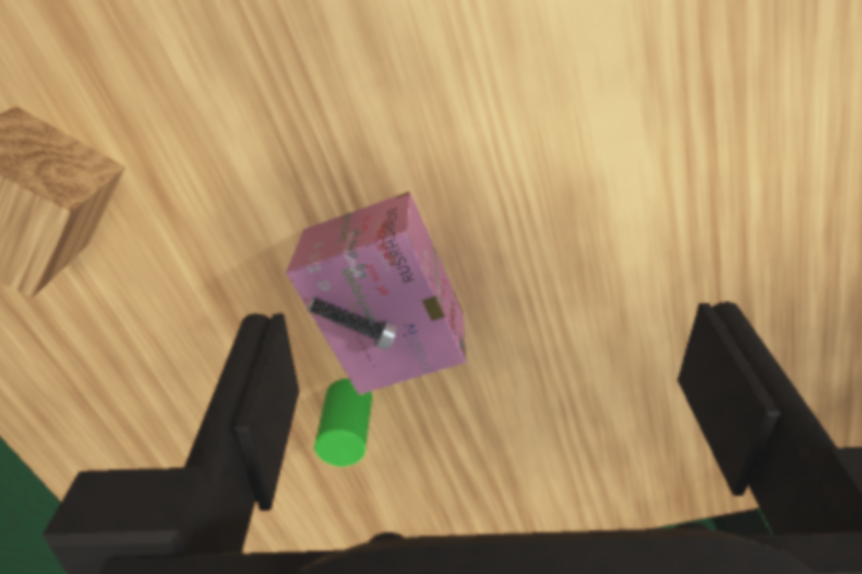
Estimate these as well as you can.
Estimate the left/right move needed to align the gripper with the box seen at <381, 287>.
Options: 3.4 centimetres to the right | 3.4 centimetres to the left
3.4 centimetres to the left
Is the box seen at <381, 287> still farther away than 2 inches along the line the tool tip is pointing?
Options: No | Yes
Yes
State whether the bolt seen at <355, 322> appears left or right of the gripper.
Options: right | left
left
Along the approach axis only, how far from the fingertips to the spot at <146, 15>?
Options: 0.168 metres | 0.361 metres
0.168 metres
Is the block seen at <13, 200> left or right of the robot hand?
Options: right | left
left
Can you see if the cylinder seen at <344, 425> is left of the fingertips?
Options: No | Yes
Yes
